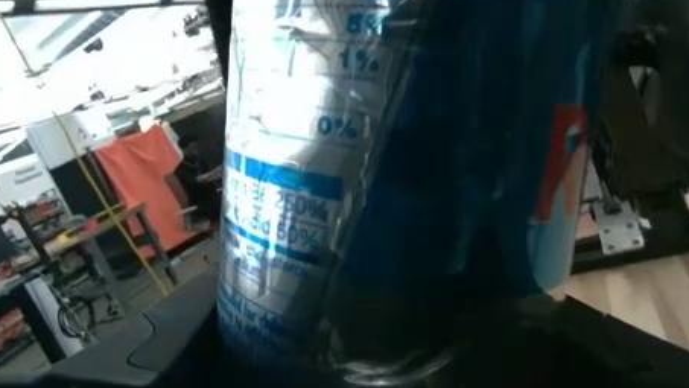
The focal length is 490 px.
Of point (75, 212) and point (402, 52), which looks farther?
point (75, 212)

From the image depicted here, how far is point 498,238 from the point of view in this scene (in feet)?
0.241

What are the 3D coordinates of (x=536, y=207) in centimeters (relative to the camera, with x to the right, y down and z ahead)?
(2.8, 0.2, 7.5)

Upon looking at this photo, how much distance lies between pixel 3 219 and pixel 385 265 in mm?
3540

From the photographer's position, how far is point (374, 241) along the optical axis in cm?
7.0

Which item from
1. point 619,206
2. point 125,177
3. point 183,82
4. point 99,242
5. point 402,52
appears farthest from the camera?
point 183,82

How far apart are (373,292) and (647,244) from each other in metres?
0.736

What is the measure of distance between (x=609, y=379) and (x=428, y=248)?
27mm

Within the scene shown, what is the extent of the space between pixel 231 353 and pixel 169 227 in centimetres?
487.2

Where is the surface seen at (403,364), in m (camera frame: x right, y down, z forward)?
(0.008, 0.024, 0.071)

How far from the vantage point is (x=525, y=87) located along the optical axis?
6.8 centimetres

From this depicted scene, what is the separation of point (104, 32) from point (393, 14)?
5.351m

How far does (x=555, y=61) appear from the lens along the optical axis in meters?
0.069

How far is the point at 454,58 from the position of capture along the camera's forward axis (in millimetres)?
65

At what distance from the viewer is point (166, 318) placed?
0.071 metres

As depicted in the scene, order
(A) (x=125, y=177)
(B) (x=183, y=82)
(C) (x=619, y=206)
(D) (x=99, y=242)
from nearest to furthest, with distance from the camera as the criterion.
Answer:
(C) (x=619, y=206) → (D) (x=99, y=242) → (A) (x=125, y=177) → (B) (x=183, y=82)

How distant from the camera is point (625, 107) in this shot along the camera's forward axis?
58.3 centimetres

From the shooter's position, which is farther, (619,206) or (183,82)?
(183,82)

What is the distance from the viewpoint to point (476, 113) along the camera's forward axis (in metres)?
0.068

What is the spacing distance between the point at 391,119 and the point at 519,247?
0.091ft

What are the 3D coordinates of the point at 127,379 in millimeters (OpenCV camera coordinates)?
(-24, 20, 53)

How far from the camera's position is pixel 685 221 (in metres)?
0.680

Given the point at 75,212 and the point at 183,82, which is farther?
the point at 183,82
